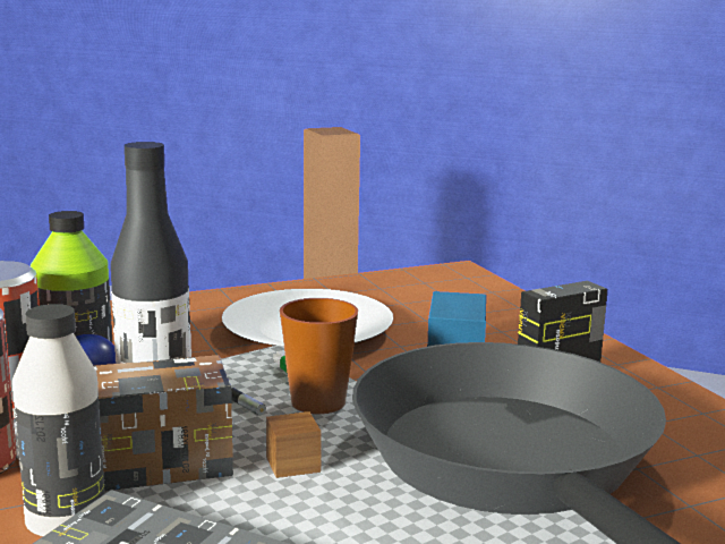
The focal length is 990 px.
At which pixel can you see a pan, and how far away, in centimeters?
[514, 431], 80.6 centimeters

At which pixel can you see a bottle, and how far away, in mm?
[57,421], 628 mm

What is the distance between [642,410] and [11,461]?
48.6cm

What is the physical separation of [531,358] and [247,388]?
25.5 centimetres

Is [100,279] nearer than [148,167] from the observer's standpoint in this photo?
No

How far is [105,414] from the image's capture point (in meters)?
0.692

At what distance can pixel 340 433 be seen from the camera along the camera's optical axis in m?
0.805

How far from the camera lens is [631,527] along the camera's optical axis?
567 mm

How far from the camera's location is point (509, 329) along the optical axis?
104.7 cm

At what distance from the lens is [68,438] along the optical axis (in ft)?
2.081

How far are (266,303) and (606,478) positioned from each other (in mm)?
489

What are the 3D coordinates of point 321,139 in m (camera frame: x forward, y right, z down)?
(2.448, -0.103, -0.327)

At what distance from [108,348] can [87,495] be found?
209 millimetres

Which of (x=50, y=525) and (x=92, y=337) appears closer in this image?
(x=50, y=525)

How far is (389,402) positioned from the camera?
2.695 feet

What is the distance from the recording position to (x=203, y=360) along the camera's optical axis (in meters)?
0.755

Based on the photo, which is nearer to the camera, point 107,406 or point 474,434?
point 107,406

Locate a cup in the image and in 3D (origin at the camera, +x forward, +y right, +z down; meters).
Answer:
(318, 351), at (0.814, -0.036, 0.066)

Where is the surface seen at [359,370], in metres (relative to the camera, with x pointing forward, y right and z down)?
(0.933, -0.003, 0.093)

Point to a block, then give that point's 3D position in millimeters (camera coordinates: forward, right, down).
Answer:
(293,444), at (729, -51, 128)

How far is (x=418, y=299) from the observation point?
1134 mm
